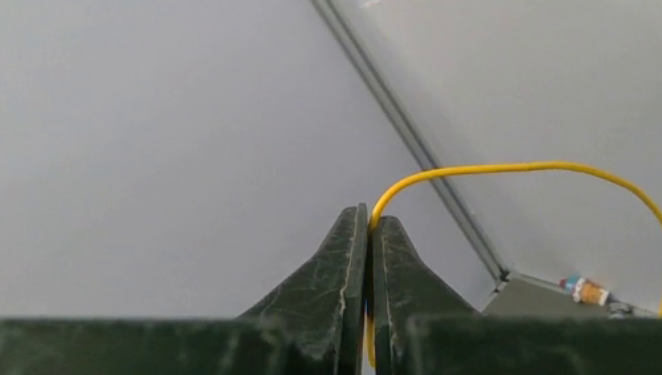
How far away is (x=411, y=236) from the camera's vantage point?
1.082 meters

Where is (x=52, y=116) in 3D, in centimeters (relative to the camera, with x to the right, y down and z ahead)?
(-38.1, -9.9, 82.1)

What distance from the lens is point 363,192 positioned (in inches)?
40.54

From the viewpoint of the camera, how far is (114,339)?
3.6 centimetres

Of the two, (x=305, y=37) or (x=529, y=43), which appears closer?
(x=529, y=43)

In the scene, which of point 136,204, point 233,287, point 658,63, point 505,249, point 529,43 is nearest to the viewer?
point 658,63

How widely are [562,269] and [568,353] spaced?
103.3 centimetres

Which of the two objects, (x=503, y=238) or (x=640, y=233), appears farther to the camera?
(x=503, y=238)

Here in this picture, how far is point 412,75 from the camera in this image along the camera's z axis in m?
0.935

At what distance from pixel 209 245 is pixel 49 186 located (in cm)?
23.9

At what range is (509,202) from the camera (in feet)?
3.171

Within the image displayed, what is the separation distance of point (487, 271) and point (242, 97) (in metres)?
0.607

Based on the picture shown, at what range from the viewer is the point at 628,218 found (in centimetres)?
75.0

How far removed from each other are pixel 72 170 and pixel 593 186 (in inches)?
28.58

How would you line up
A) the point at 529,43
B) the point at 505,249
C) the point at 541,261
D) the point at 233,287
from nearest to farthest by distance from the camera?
1. the point at 529,43
2. the point at 233,287
3. the point at 541,261
4. the point at 505,249

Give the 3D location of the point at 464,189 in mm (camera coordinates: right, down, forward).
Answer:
(253, 3, 1065)

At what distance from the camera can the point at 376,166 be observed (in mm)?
1038

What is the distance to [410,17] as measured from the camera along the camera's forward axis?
83.2cm

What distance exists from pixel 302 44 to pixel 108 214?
40.2 cm

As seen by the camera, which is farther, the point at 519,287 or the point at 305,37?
the point at 519,287

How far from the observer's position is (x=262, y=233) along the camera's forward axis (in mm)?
959

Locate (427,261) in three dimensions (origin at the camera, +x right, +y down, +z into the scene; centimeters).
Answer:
(18.8, 14.1, 110.3)

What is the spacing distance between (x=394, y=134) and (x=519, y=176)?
0.254 m
